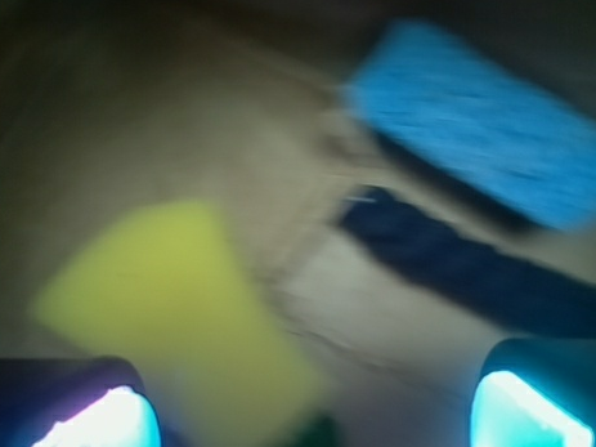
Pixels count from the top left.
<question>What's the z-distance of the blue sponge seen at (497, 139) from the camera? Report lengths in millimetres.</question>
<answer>100</answer>
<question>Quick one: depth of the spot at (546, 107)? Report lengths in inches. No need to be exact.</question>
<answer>4</answer>
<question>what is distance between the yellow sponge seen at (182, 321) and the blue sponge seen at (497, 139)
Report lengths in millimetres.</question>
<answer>82</answer>
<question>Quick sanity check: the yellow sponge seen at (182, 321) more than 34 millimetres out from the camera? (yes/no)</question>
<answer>yes</answer>
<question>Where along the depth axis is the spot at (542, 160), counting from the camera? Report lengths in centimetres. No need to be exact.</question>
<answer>10</answer>
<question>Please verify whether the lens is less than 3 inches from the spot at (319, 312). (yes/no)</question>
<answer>no</answer>
